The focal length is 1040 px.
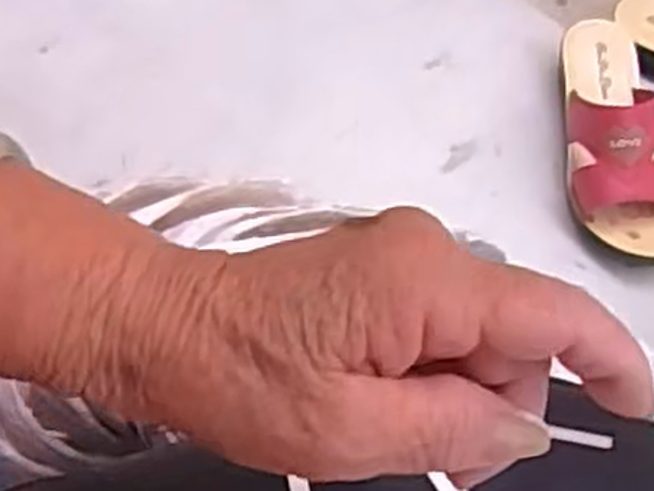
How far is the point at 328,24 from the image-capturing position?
3.411 ft

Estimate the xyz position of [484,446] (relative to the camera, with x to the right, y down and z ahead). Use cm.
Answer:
(3.8, 4.9, 24.9)

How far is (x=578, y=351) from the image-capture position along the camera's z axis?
0.240m

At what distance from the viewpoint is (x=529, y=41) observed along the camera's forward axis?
0.962 metres

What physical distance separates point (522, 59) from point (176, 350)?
0.789 m

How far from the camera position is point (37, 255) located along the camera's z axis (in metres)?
0.243

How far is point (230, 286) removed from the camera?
0.239 m

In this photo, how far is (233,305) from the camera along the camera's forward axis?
235 mm

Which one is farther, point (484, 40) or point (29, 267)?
point (484, 40)

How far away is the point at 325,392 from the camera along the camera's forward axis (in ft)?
0.748

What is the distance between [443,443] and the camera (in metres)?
0.240

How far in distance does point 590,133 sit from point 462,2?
9.75 inches

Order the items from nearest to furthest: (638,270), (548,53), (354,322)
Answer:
(354,322)
(638,270)
(548,53)

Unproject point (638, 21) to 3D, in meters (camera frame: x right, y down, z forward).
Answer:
(0.273, -0.196, 0.903)

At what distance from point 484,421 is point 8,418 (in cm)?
41.8

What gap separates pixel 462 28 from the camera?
0.992 meters

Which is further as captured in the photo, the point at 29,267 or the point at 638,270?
the point at 638,270

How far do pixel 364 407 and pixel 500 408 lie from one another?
4.1 cm

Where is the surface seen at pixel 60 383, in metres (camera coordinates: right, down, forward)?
(-0.062, 0.033, 0.247)

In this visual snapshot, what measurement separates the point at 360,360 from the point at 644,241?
62.7 centimetres

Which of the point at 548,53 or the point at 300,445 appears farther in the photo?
the point at 548,53

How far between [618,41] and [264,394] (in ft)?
2.423

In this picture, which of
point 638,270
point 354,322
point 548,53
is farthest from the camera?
point 548,53
